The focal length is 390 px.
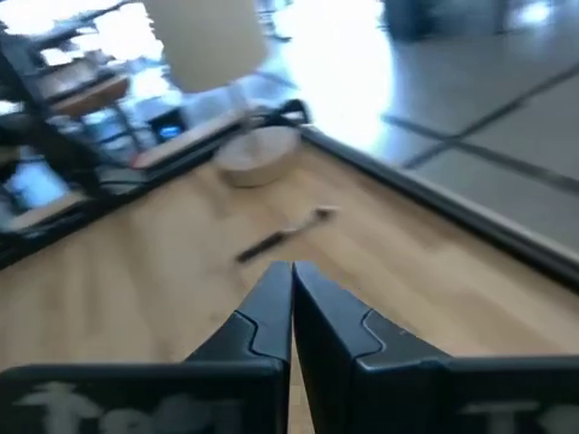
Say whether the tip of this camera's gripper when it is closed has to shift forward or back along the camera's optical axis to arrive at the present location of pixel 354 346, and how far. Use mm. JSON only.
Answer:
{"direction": "back", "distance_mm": 46}

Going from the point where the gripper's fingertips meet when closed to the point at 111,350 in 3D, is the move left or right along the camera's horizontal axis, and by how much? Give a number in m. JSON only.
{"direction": "left", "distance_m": 0.208}

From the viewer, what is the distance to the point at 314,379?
83 mm

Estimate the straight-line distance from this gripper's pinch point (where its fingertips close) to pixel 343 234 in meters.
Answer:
0.380

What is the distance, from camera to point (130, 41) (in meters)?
3.886

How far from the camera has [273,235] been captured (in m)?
0.508

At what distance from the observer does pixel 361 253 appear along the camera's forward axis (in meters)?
0.452

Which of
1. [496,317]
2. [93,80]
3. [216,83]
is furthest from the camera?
[93,80]

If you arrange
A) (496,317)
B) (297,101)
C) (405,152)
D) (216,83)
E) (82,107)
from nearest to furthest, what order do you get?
(496,317) < (216,83) < (297,101) < (82,107) < (405,152)

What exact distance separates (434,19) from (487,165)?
6.886 feet

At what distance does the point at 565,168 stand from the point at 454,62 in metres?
1.409

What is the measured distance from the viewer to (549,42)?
261.7cm

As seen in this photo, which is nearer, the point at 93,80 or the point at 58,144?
the point at 58,144

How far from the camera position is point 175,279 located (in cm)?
50.5

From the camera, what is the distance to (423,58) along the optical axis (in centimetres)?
301.1

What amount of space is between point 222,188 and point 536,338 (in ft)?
1.547

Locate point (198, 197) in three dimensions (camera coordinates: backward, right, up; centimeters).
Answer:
(-65.2, -15.5, 3.4)

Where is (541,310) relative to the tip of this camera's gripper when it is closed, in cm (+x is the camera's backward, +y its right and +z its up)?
(-23.2, 20.7, -6.1)

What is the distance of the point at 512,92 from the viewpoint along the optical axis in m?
2.284

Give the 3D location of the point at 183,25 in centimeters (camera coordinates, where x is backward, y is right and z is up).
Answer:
(-48.5, -13.5, 24.3)

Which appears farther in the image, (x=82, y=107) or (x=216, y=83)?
(x=82, y=107)

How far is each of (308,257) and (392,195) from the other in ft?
0.461

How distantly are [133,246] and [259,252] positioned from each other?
0.223 meters

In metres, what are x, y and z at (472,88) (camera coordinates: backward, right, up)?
(-2.440, 1.100, 0.778)

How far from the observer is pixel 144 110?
228.7cm

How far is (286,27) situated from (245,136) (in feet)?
14.872

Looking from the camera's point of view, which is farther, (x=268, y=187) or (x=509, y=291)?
(x=268, y=187)
